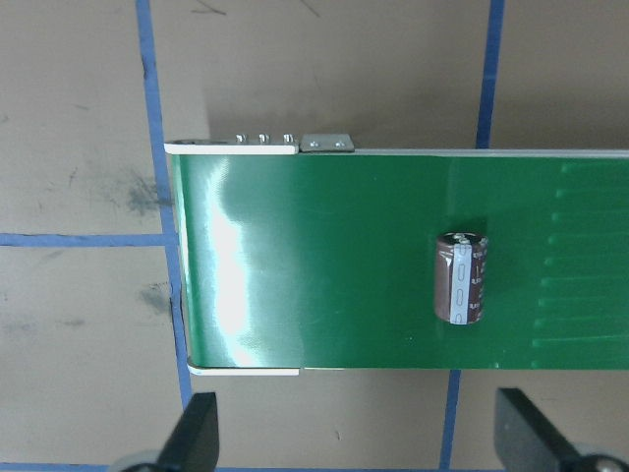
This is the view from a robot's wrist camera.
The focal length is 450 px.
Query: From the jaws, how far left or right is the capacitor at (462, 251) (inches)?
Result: right 3.0 inches
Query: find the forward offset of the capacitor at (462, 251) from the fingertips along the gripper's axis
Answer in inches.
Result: 4.7 inches
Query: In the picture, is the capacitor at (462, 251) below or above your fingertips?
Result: above
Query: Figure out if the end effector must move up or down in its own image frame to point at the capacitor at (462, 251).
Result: up
